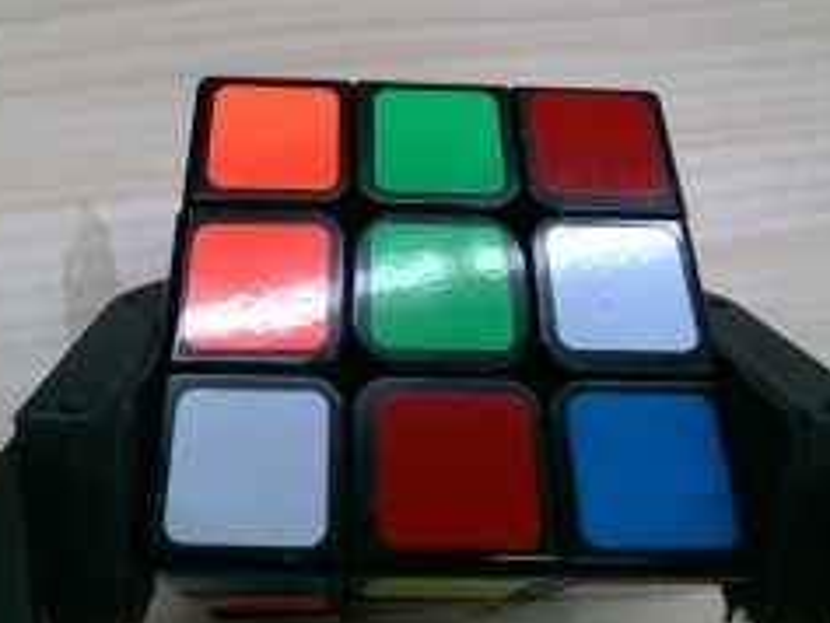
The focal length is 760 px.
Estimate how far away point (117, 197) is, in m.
0.150
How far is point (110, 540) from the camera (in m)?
0.069
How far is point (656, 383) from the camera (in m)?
0.078
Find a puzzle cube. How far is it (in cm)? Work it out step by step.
Pixel: (436, 313)
Edge pixels: (166, 348), (709, 348)
Size in the image = 709 - 166 = 543 px
Actual size: about 5.7 cm
Distance = focal length * actual size / size in the image = 760 * 5.7 / 543 = 8.0 cm
